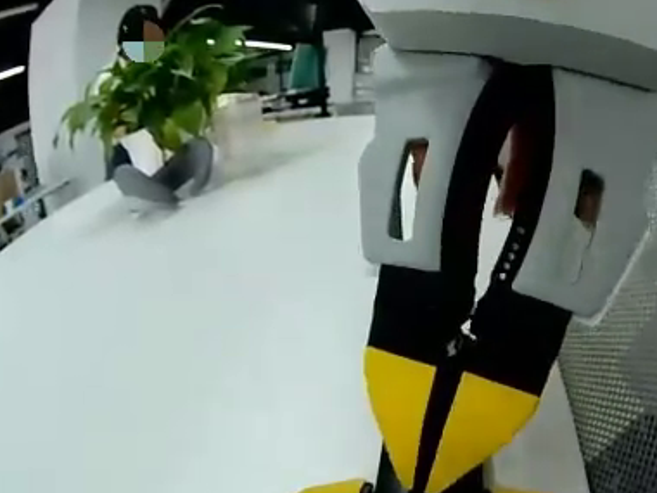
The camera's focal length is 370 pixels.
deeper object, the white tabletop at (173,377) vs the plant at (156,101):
The plant
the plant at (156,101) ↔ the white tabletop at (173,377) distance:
48.8 centimeters
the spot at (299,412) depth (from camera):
15.6 centimeters
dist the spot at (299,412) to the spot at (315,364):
3.2 centimeters
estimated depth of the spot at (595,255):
6.6 centimeters
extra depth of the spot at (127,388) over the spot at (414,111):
9.7 centimeters
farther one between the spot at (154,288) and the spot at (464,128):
The spot at (154,288)
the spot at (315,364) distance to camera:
18.3 centimeters
